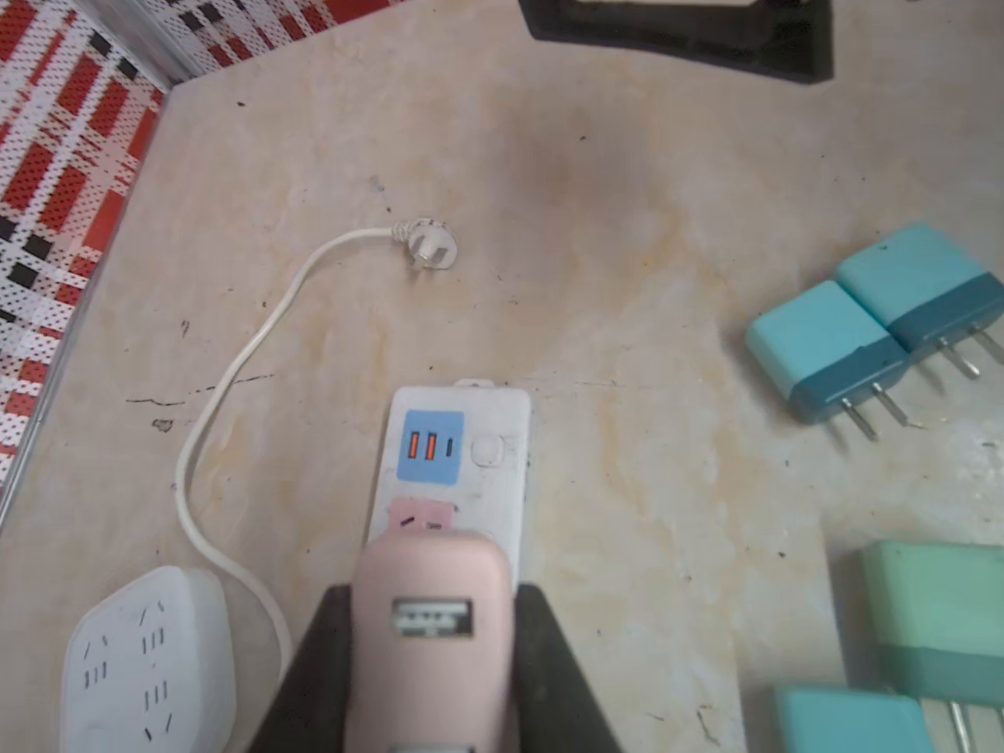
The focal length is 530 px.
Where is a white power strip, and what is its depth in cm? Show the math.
Location: (451, 482)
Opposite edges: (381, 461), (525, 486)
Apparent size = √((525 - 381)² + (486 - 461)²) = 146 px
True size ≈ 7.6 cm
Depth = focal length · true size / apparent size = 530 · 7.6 / 146 = 27.6 cm
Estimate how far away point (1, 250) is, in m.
0.495
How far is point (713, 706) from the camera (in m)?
0.208
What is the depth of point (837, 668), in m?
0.199
